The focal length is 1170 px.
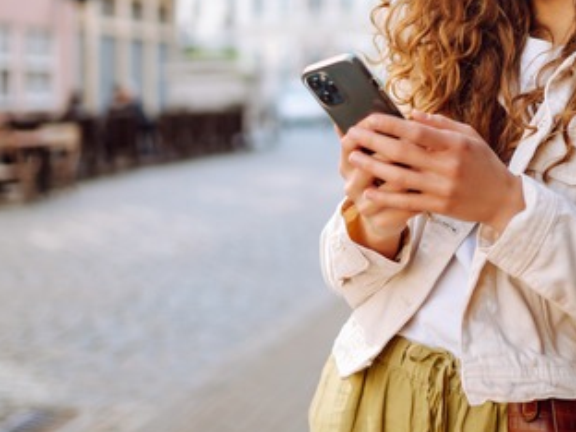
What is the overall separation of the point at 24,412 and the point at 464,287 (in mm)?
4585

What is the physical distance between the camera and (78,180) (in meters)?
20.5

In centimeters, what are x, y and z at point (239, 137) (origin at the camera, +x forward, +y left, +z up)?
(2979, 121, 199)

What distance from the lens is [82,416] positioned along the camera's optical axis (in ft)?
19.2

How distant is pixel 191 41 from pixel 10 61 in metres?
33.5

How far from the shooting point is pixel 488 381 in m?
1.55

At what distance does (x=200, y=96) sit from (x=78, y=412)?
32.5m

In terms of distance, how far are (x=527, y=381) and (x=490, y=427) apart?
131 millimetres

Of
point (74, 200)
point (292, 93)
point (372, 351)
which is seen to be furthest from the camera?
point (292, 93)

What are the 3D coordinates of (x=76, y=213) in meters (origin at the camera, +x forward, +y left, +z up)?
(15.28, 2.64, 0.05)

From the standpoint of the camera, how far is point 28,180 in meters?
16.3

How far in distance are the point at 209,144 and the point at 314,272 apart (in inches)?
702

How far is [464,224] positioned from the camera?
166cm

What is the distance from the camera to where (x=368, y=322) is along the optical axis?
1.75m

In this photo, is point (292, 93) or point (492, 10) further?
point (292, 93)

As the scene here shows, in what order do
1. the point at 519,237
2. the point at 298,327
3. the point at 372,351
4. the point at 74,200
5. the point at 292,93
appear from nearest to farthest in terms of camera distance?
the point at 519,237 < the point at 372,351 < the point at 298,327 < the point at 74,200 < the point at 292,93

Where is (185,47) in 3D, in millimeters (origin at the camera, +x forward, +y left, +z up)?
(50823, 4352, 7270)

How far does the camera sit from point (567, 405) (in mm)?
1543

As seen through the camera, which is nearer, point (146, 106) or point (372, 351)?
point (372, 351)

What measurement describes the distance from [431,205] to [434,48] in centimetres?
46

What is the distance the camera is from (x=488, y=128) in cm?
175

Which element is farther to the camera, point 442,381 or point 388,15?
point 388,15

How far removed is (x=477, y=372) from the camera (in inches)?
61.3
